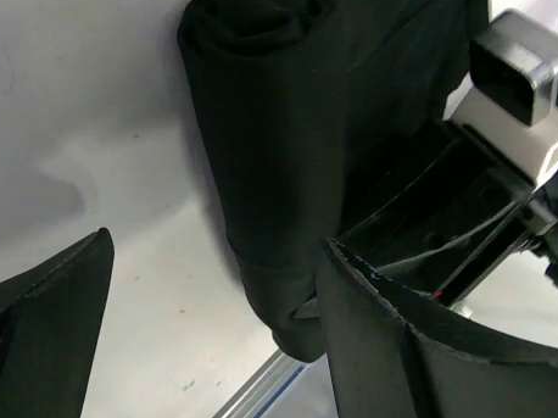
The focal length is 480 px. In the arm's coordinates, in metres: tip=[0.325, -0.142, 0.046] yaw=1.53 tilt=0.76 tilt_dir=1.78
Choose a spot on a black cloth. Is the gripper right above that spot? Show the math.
Black cloth: at (322, 51)
Where the gripper would land: (142, 185)
Error right in the image ≈ 0.044 m
Error up in the image ≈ 0.050 m
Image right, in the arm's axes = (cos(yaw), sin(yaw)) = (cos(1.53), sin(1.53)) = (0.041, 0.999)
Image up, in the arm's axes = (-sin(yaw), cos(yaw)) = (-0.999, 0.041)
Move = error right · image right + error up · image up = 0.044 · (0.041, 0.999) + 0.050 · (-0.999, 0.041) = (-0.048, 0.046) m
Target = tip + move = (0.325, -0.142) + (-0.048, 0.046) = (0.277, -0.096) m
Distance to move = √((-0.048)² + 0.046²) = 0.066 m
Lined up (within 0.02 m)? 0.066 ≥ 0.02, so no
